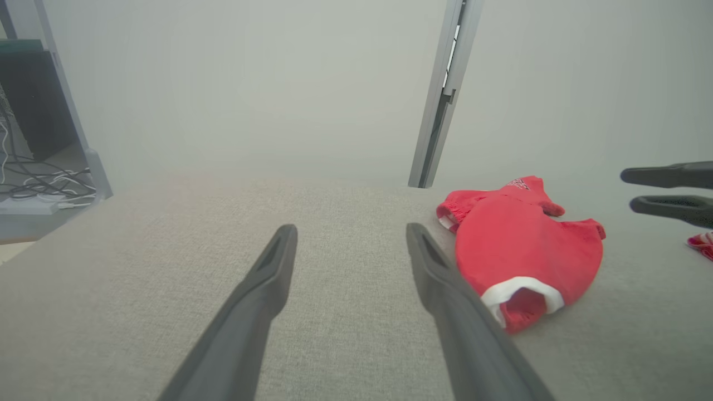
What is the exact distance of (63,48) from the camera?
2.190 ft

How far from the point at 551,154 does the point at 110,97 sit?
1.204m

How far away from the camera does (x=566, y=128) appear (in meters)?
0.683

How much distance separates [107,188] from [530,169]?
1.310 metres

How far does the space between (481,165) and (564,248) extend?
19.74 inches

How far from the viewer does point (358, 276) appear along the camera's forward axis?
0.874 feet

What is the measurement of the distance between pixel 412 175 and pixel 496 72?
0.323 metres

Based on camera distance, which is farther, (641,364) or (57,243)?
(57,243)

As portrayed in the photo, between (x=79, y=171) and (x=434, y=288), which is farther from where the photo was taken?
(x=79, y=171)

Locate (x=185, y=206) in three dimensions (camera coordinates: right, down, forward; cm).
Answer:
(-22.0, 1.4, 35.6)

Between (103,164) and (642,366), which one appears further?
(103,164)

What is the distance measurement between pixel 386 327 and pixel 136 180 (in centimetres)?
97.0

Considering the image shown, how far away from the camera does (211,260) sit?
27.0 centimetres

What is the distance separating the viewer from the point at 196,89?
27.68 inches

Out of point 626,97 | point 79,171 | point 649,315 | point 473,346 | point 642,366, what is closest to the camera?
point 473,346

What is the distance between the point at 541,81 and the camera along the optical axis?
0.638 m

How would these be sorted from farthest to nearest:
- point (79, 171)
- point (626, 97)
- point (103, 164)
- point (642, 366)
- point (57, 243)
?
point (79, 171)
point (103, 164)
point (626, 97)
point (57, 243)
point (642, 366)

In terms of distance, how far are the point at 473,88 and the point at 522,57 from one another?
0.401 feet

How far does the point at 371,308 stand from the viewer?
0.235 meters

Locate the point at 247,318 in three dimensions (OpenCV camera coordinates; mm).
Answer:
(-26, 30, 66)

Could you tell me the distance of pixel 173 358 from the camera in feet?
0.617

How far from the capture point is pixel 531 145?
71.4 centimetres

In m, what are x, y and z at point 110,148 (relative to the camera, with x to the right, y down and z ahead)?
(-0.740, -0.145, 0.808)
